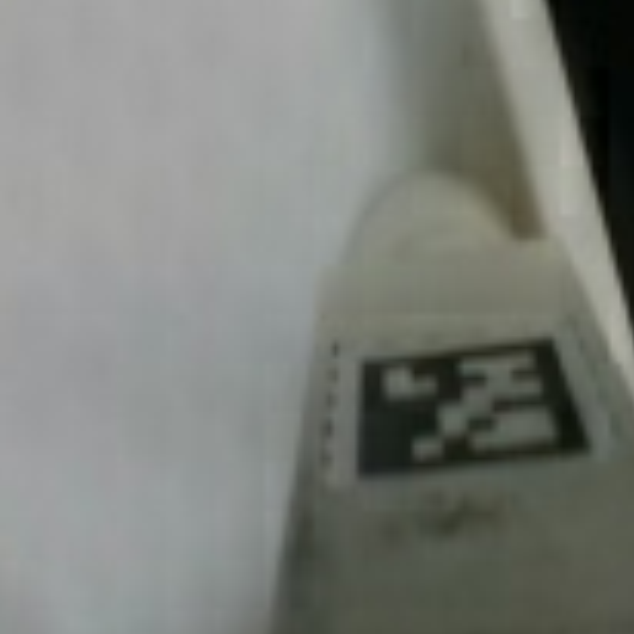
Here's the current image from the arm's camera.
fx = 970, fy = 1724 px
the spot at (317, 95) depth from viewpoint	5.8 in.
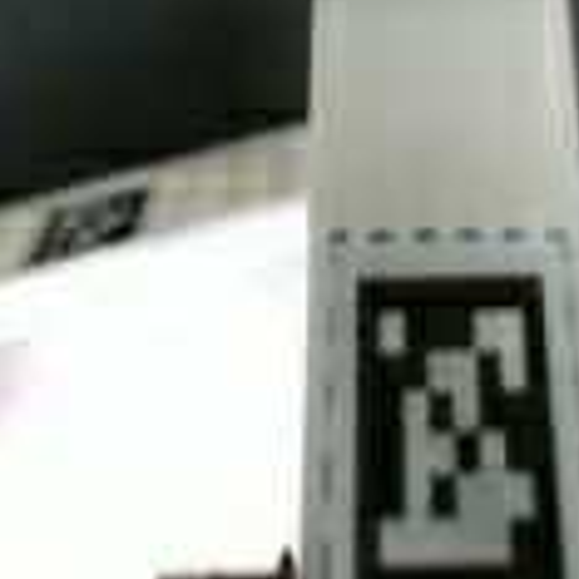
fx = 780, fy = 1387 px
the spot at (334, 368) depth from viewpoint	3.0 in.
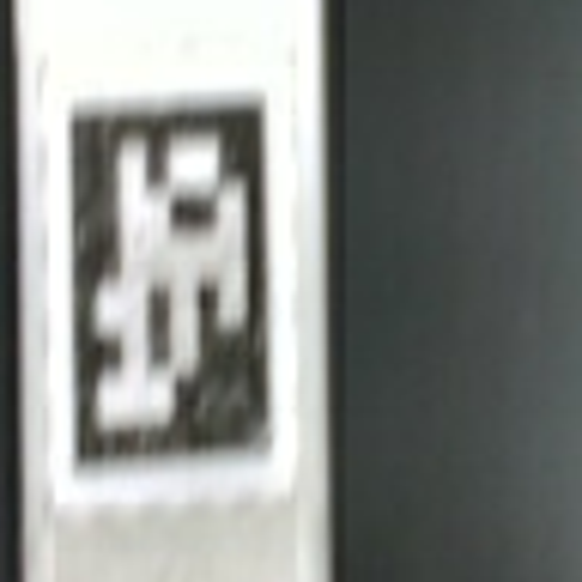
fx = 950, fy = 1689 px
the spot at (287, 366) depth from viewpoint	3.8 in.
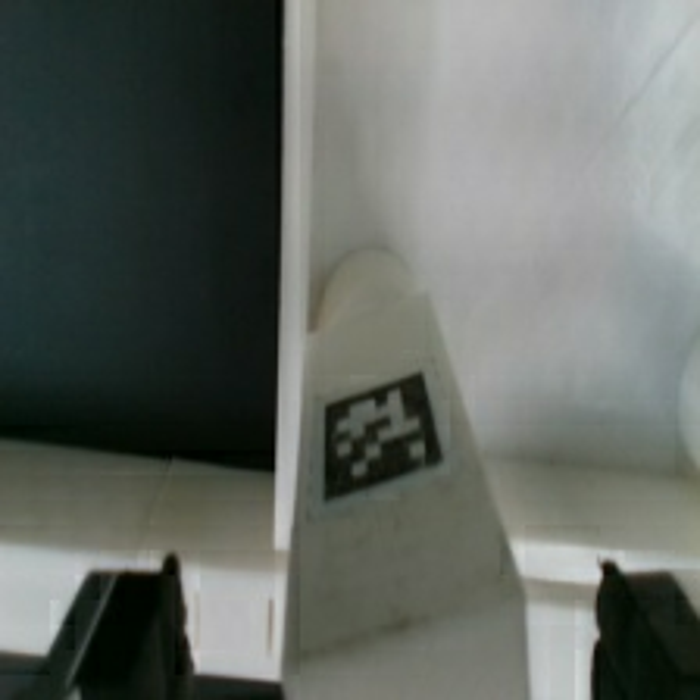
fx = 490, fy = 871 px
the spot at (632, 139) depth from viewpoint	5.5 in.
